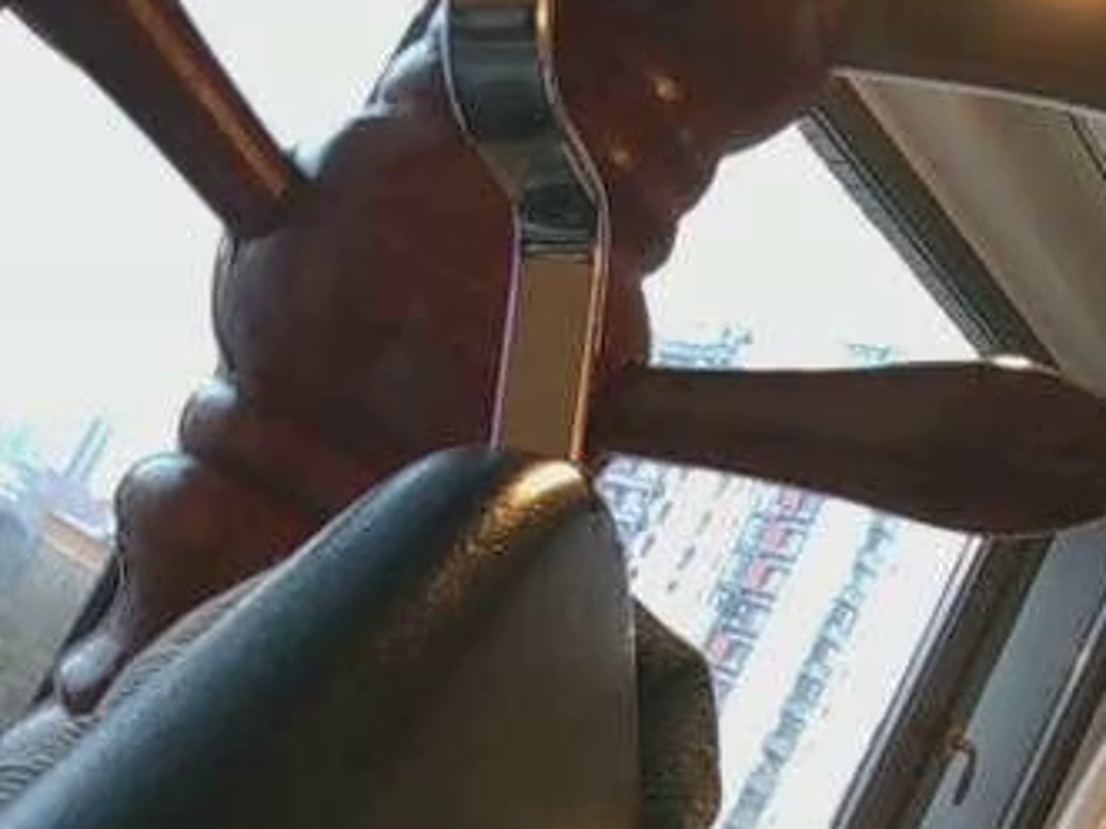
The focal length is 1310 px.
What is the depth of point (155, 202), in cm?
131.8
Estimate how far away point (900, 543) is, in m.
2.115
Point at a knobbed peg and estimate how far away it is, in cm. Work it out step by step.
Pixel: (990, 449)
Edge pixels: (953, 526), (969, 366)
Apparent size = sqrt((969 - 953)^2 + (526 - 366)^2) = 161 px
Real size ≈ 2.5 cm
Distance from the camera = focal length * real size / apparent size = 1310 * 2.5 / 161 = 20.3 cm
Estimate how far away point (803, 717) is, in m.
2.083
